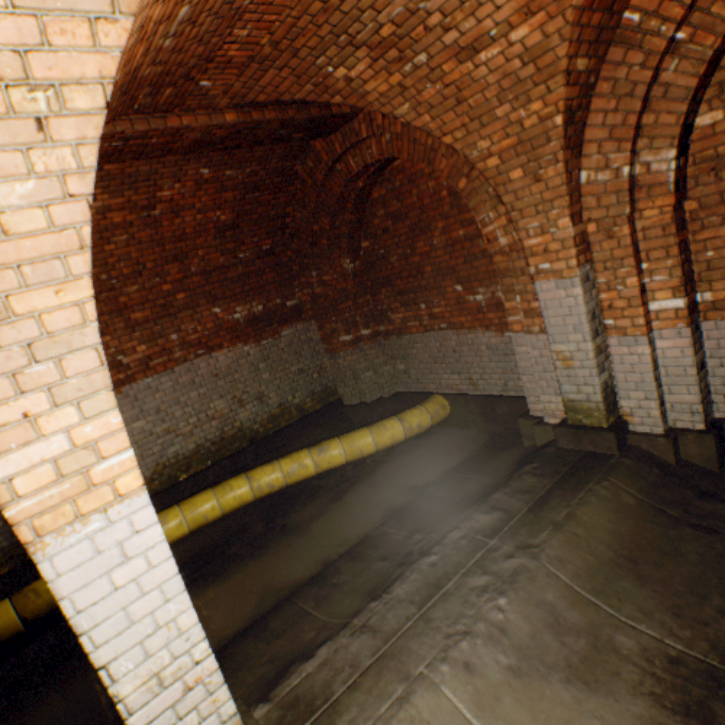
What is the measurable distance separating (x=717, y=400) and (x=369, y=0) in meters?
4.61

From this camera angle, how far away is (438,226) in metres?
6.59

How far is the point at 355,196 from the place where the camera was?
7140 mm

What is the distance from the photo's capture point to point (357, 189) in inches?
278

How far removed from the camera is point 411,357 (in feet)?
26.2

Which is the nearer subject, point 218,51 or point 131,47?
point 131,47

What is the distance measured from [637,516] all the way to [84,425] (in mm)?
4195

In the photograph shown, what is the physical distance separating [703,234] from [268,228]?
5674 millimetres

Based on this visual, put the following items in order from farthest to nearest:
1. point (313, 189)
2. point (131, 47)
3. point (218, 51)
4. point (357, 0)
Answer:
point (313, 189) → point (218, 51) → point (357, 0) → point (131, 47)

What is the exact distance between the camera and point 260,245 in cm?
752

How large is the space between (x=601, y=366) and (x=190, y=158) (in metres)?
5.19

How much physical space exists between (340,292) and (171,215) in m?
2.95

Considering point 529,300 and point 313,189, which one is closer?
point 529,300

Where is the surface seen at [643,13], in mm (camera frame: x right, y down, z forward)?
(2078, -2590, 3573)

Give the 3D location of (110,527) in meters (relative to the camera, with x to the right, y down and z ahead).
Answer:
(-1.08, 0.71, 1.94)

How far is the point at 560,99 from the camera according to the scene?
12.2 feet

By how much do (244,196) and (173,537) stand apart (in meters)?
4.81

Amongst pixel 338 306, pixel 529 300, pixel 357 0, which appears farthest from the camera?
pixel 338 306

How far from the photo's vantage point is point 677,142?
385 centimetres

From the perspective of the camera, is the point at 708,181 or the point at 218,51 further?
the point at 708,181

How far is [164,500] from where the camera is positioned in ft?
22.0

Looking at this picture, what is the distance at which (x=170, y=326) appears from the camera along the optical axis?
6.86 metres

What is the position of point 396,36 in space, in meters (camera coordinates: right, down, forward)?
(0.26, -2.53, 3.67)
